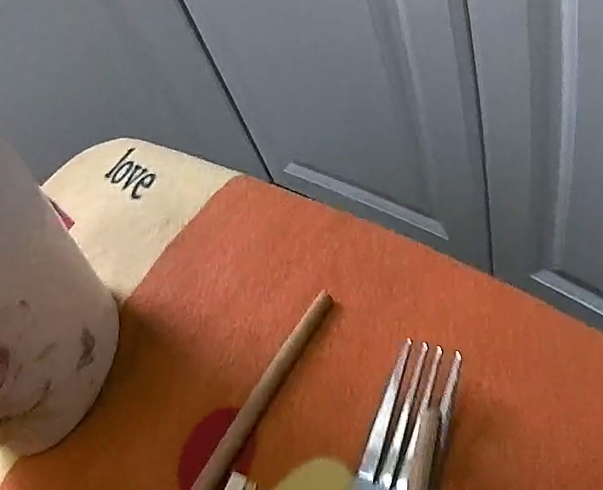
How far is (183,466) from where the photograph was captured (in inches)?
6.49

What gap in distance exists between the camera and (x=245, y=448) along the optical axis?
16.1cm

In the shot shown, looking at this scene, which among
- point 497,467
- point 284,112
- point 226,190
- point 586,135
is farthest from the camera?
point 284,112

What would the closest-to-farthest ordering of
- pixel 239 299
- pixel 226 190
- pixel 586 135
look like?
pixel 239 299
pixel 226 190
pixel 586 135

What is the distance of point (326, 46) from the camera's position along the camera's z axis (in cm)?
57.6

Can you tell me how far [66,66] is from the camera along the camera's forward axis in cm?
62.8

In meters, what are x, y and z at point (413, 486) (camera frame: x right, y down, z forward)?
(0.029, 0.064, 0.127)

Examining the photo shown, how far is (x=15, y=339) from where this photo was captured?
160 millimetres

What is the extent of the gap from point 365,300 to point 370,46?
0.416 meters

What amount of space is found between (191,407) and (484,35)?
0.386m

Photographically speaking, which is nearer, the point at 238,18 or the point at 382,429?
the point at 382,429

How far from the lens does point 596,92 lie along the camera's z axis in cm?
36.4

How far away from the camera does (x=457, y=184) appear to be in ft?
1.951

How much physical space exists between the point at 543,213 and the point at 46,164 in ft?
2.044

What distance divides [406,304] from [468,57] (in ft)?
1.148

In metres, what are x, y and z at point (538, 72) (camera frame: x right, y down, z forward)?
(0.188, -0.157, 0.396)

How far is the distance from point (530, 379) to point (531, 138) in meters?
0.374

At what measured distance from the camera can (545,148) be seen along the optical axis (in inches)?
17.82

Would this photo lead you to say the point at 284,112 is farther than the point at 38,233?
Yes

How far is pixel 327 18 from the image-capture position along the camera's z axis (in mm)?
537

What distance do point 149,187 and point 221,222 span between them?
0.068m

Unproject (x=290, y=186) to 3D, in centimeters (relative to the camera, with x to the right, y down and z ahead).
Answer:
(-2.2, -10.6, 93.9)

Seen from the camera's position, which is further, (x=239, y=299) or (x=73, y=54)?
(x=73, y=54)
